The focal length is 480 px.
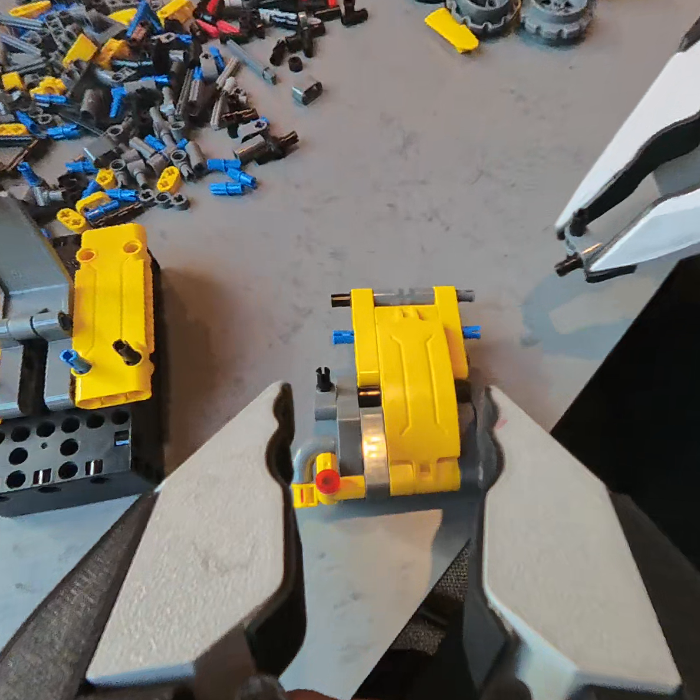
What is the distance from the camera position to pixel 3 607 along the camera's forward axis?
0.157 meters

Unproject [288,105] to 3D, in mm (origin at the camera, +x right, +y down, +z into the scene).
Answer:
(-30, -124, 283)

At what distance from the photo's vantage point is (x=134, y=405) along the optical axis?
0.552 feet

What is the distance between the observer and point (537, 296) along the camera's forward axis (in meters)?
0.206

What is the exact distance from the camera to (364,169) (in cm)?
25.5

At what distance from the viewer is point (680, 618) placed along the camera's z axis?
59mm

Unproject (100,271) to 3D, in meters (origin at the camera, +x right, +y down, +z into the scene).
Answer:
(-0.089, -0.025, 0.188)

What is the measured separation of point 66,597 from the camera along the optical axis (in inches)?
2.74

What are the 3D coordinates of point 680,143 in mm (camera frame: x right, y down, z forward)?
(110, -66, 163)

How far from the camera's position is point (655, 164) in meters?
0.168

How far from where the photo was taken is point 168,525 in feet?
0.271

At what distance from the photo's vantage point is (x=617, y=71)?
0.279 m
